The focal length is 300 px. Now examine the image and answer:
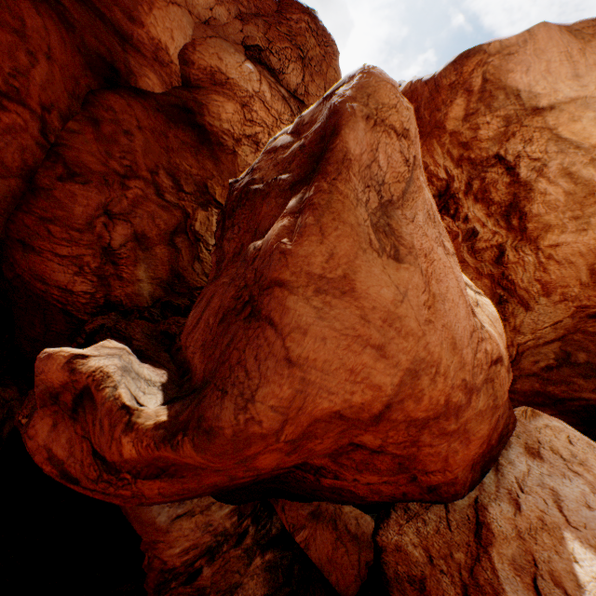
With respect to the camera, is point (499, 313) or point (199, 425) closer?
point (199, 425)

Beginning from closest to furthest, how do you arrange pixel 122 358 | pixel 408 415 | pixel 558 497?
1. pixel 408 415
2. pixel 122 358
3. pixel 558 497

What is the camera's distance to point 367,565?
351 inches

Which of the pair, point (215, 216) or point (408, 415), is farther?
point (215, 216)

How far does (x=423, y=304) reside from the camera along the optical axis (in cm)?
507

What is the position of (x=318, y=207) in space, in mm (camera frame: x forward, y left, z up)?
(4449, -313, 1356)

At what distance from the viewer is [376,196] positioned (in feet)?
17.8

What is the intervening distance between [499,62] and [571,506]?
58.6 feet

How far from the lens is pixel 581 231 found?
44.1 feet

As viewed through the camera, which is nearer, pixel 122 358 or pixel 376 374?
pixel 376 374

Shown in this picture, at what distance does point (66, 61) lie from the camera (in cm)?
1079

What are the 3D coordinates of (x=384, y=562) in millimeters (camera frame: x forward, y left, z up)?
(7512, -2171, -6655)

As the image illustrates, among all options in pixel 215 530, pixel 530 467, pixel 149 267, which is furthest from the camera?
pixel 149 267

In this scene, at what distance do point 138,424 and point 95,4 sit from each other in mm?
15996

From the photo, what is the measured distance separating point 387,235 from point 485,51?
16.0m

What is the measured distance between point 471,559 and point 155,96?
18477 mm

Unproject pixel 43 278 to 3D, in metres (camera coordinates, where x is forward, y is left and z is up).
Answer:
(11.47, 9.80, 0.73)

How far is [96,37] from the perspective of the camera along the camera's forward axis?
11.3 meters

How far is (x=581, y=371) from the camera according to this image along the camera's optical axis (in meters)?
14.4

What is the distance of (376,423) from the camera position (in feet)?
14.9

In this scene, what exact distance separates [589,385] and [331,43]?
27.1 m

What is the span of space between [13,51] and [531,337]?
24.0 metres

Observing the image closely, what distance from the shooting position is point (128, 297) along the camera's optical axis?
12516 millimetres
